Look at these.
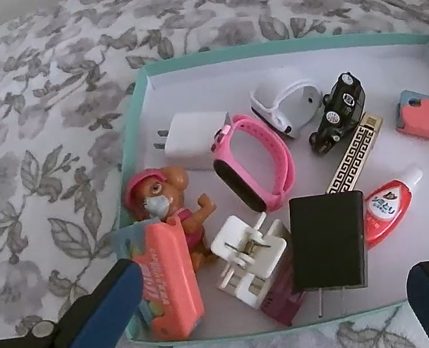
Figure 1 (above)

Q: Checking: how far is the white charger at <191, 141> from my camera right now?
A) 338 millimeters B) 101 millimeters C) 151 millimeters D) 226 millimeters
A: D)
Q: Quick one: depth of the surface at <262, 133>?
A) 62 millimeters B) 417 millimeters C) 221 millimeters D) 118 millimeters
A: C)
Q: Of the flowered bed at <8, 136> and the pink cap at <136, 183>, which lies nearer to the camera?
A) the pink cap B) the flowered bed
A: A)
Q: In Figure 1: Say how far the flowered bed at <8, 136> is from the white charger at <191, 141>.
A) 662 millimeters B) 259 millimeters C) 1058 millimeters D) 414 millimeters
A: B)
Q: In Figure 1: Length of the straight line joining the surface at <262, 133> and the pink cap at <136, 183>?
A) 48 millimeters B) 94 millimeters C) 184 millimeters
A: B)
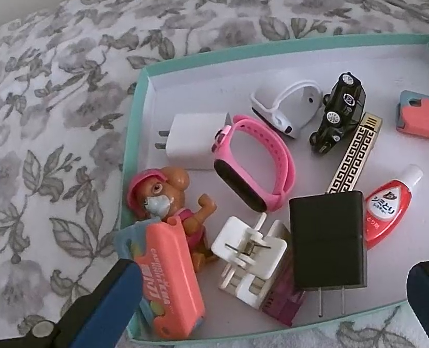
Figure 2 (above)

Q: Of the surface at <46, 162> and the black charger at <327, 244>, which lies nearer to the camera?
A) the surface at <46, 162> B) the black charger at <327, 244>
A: B)
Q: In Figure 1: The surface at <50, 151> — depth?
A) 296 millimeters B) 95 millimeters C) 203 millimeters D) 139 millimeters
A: A)
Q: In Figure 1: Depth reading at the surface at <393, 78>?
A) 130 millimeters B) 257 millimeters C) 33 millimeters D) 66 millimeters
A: B)
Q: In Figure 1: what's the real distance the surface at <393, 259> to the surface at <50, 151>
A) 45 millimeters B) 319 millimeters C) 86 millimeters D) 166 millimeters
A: B)
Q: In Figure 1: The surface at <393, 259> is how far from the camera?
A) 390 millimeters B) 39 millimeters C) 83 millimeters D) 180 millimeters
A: D)
